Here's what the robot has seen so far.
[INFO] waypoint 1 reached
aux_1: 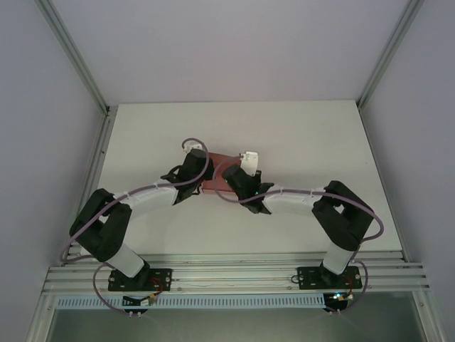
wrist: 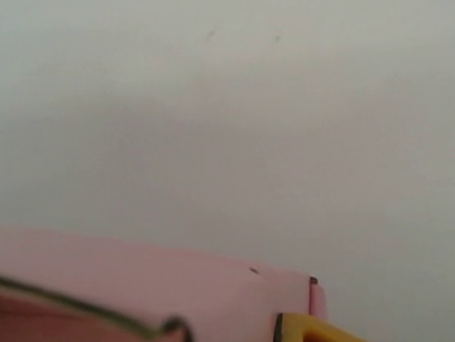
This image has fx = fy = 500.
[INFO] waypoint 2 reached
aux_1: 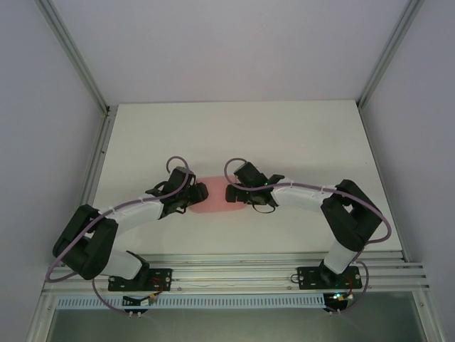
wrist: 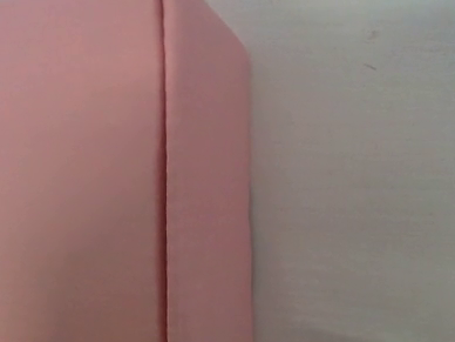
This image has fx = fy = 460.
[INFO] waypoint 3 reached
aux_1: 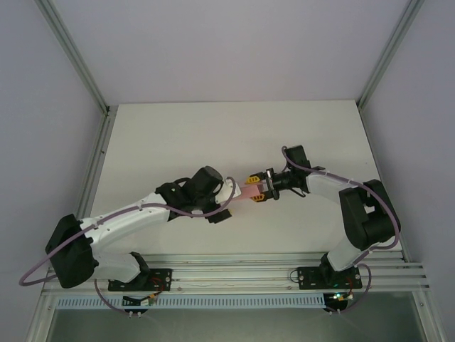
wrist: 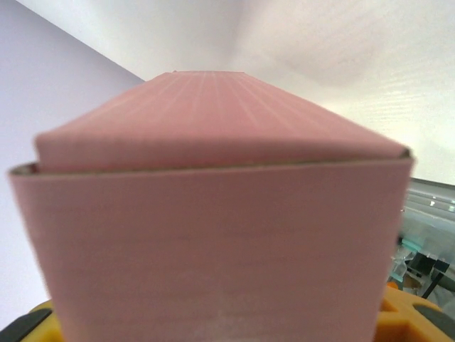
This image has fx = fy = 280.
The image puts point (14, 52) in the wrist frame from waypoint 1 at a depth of 301 mm.
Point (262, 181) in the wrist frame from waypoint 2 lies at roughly 120 mm from the camera.
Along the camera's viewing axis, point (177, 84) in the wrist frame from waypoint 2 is 90 mm out.
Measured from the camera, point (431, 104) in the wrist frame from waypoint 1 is 225 mm away.
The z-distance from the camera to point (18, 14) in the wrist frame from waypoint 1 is 321 mm.
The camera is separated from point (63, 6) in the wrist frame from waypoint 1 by 318 mm.
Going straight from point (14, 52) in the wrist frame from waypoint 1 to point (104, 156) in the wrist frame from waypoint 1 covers 107 mm.
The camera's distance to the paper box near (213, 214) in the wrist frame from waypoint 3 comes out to 46 mm.
